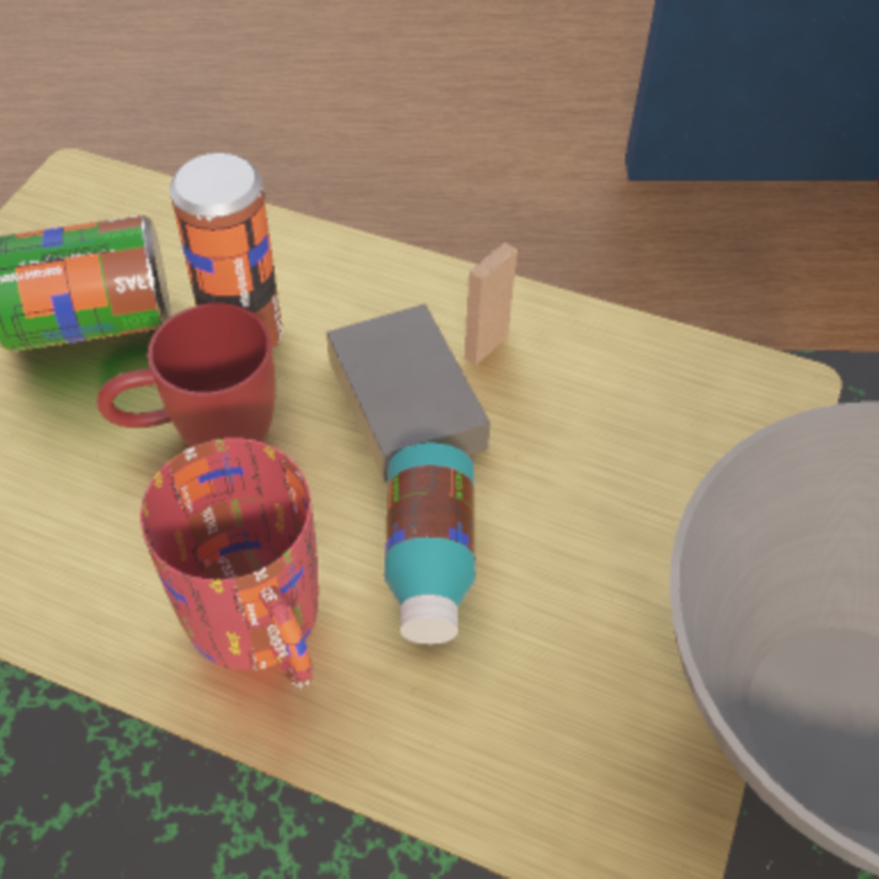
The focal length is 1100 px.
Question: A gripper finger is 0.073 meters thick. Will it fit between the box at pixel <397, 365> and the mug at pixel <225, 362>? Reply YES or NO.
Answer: NO

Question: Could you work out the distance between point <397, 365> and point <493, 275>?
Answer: 0.080 meters

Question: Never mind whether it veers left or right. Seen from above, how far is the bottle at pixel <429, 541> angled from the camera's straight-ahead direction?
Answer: 1 deg

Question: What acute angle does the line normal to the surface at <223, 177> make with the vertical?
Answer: 0 deg

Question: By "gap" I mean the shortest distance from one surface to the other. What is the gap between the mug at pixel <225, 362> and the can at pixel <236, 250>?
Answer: 0.007 meters

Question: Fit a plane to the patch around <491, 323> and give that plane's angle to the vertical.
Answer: 0 deg

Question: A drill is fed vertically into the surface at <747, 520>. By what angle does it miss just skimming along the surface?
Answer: 25 deg

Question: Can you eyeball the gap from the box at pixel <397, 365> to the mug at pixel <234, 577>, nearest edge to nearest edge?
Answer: 0.072 meters

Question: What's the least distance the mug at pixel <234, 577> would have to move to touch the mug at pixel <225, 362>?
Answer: 0.060 meters

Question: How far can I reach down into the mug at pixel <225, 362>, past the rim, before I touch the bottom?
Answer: 0.065 meters

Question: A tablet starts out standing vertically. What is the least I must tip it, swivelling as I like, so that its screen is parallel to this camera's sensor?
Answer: 53 deg

